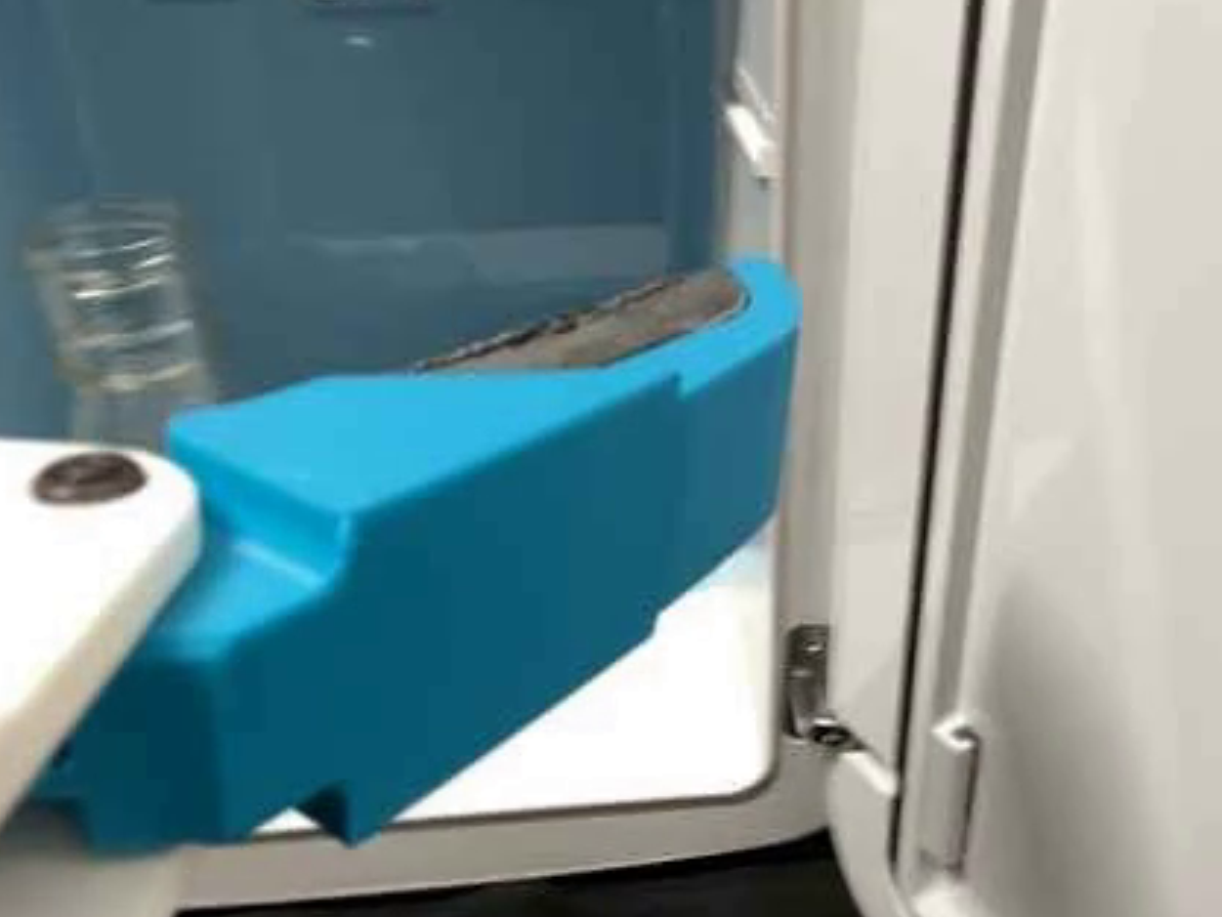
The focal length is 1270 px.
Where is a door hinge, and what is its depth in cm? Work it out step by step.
Position in the image: (810, 643)
Edge pixels: (795, 625), (825, 744)
Span in pixels = sqrt((825 - 795)^2 + (744 - 625)^2) = 123 px
Actual span ≈ 2.9 cm
Depth = focal length * actual span / span in pixels = 1270 * 2.9 / 123 = 29.9 cm
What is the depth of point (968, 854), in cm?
27.8
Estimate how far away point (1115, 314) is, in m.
0.199
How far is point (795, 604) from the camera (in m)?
0.304
